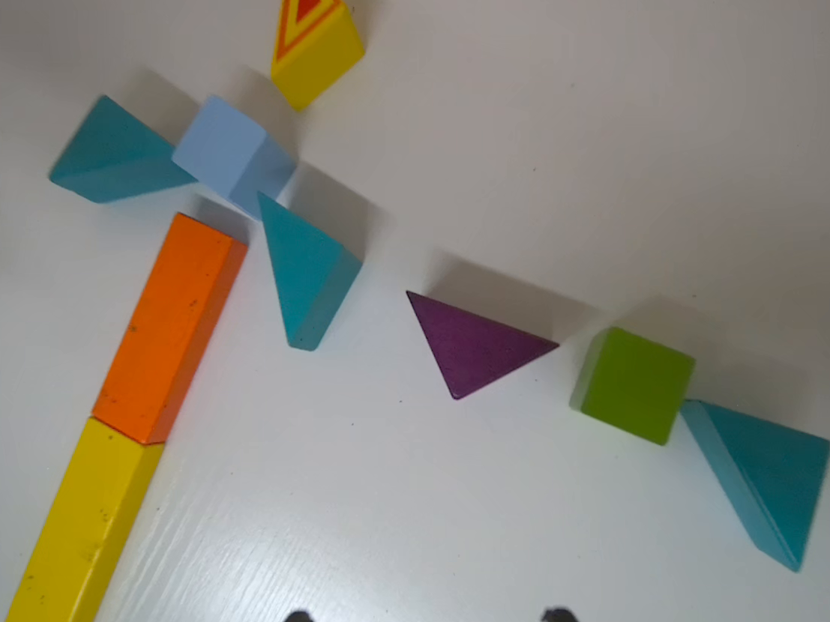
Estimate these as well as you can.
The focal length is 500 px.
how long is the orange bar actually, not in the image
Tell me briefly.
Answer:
8.8 centimetres end to end.
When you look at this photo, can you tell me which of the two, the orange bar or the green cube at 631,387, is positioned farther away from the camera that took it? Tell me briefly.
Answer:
The orange bar, it's more distant.
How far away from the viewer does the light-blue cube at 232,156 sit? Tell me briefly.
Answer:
Approximately 19.5 centimetres.
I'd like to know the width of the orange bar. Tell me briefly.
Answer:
About 3.4 centimetres across.
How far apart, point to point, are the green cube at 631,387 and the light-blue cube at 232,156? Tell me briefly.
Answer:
Looks like 16.8 centimetres.
